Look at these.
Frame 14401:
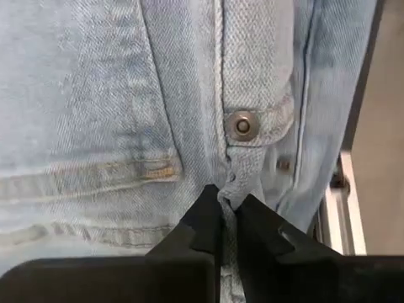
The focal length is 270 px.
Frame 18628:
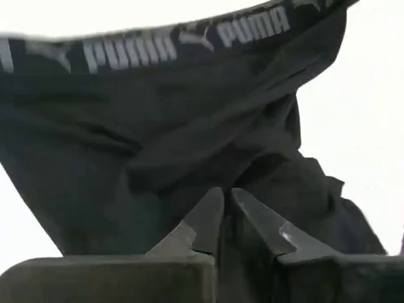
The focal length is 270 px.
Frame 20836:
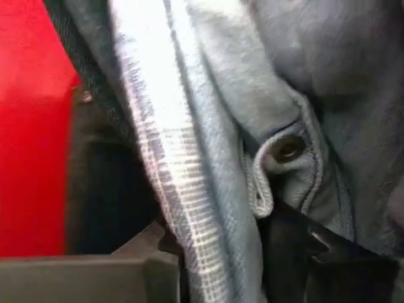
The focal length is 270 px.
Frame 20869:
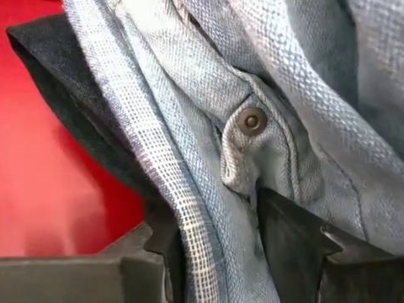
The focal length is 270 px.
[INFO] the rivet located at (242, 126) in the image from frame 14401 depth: 99 mm
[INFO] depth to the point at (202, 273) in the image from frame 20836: 67 mm
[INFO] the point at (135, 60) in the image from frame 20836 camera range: 69 mm
